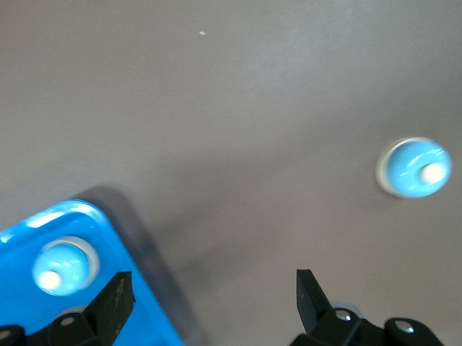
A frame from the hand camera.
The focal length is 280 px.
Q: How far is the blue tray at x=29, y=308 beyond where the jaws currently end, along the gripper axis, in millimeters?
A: 166 mm
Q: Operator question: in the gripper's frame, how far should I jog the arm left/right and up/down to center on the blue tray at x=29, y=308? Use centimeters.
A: Left 24 cm, down 13 cm
